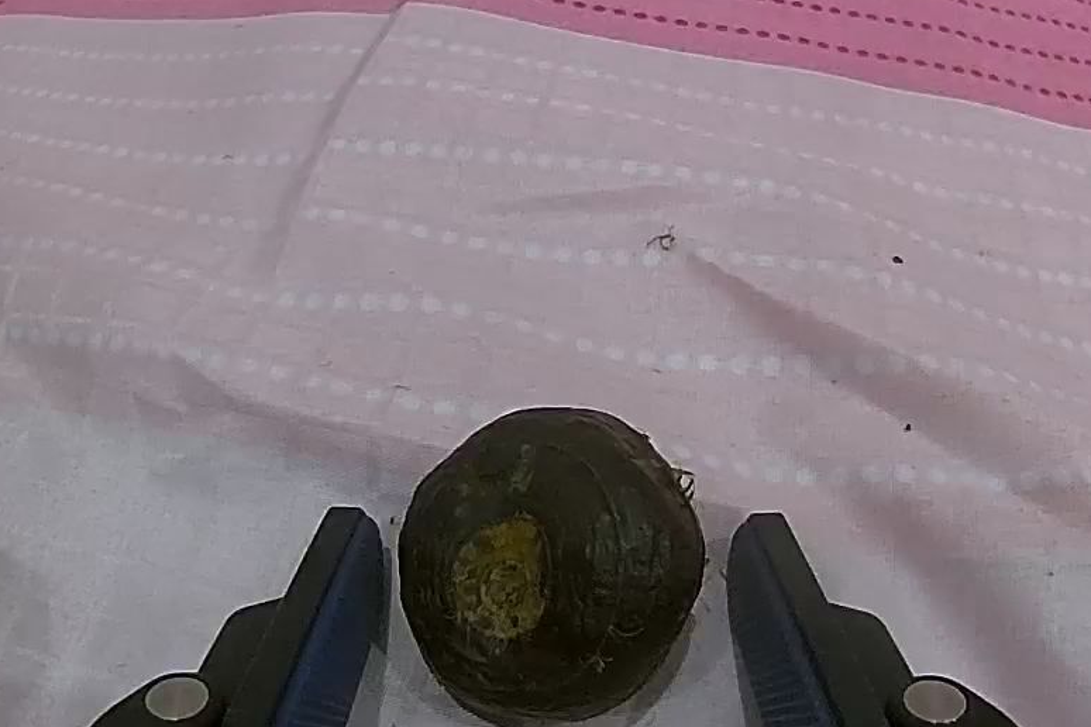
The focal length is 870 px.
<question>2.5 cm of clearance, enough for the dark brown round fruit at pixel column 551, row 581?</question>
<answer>No.</answer>
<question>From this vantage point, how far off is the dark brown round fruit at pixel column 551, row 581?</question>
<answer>Approximately 9.5 cm.</answer>
